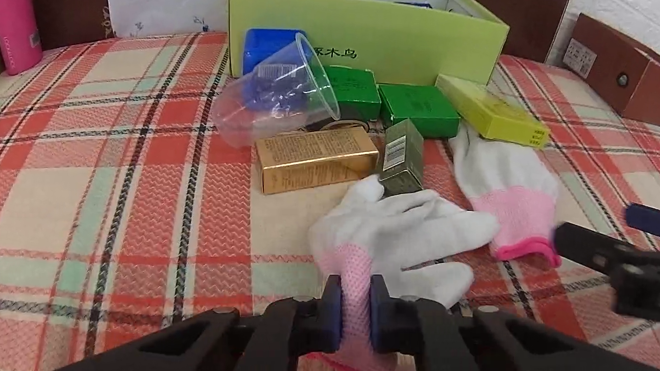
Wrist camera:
Prompt: Is a left pan the correct fix for the plaid cloth located at (118, 220) being off-centre?
Response: Yes

Prompt: Would the test x > width / 2 evaluate to true for the plaid cloth located at (118, 220)?
Response: No

